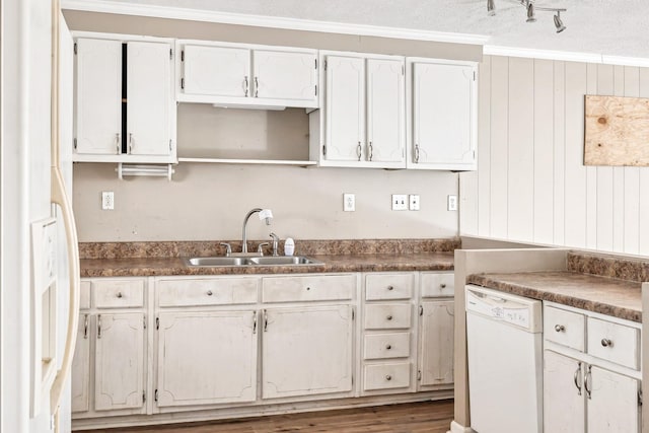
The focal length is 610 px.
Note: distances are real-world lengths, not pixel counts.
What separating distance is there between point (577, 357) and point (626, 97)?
3310mm

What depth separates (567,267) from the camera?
10.1ft

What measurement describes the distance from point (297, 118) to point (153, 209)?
1088 mm

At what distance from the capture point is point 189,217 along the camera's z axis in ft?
12.5

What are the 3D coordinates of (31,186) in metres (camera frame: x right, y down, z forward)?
(-0.51, -0.05, 1.06)

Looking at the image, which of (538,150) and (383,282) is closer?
(383,282)

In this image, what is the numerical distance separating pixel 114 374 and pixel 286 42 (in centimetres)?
223

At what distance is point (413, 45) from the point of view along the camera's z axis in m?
4.14

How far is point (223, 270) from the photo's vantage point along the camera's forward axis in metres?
3.24

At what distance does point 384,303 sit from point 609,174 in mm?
2460

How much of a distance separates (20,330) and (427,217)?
3.54 metres

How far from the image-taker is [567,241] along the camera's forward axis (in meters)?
4.70

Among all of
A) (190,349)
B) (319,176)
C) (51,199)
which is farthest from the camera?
(319,176)

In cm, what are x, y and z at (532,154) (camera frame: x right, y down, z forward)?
(159, -47, 462)

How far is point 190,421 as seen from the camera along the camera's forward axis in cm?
331

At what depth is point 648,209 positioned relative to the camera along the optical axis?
16.2 ft

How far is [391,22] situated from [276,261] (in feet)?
5.56

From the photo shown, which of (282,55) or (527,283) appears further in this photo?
(282,55)

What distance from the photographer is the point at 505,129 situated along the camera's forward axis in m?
4.53

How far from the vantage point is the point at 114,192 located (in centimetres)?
367

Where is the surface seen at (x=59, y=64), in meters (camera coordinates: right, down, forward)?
(-0.67, -0.38, 1.52)

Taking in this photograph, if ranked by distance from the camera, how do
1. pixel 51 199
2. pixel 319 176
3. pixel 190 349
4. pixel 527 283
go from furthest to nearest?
1. pixel 319 176
2. pixel 190 349
3. pixel 527 283
4. pixel 51 199

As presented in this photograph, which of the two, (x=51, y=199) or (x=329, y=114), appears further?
(x=329, y=114)
